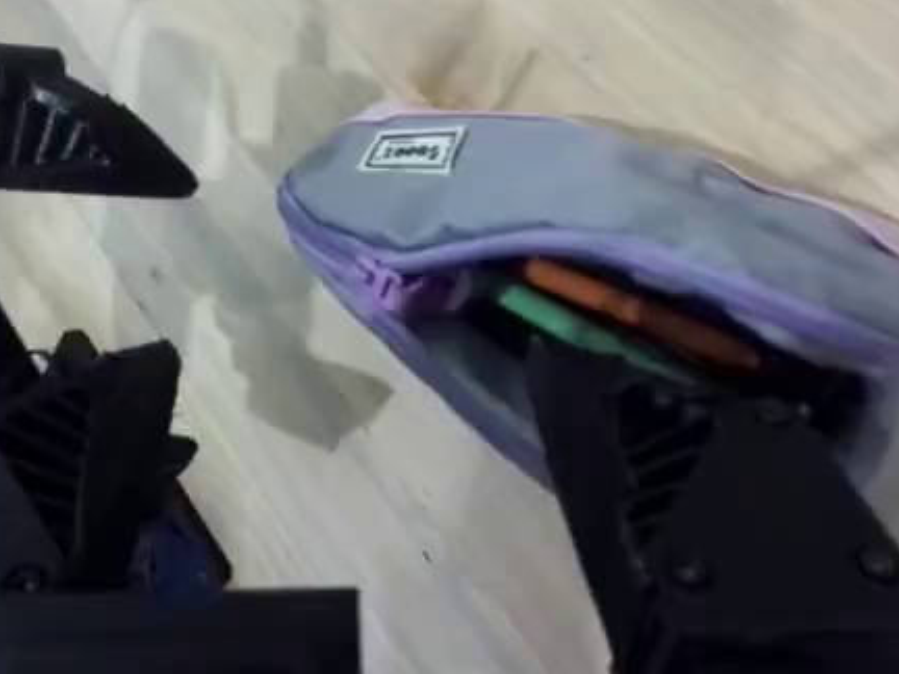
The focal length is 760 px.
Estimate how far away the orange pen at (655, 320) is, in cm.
23.3
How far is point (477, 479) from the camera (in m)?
0.340
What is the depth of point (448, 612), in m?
0.361
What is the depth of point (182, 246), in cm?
44.3
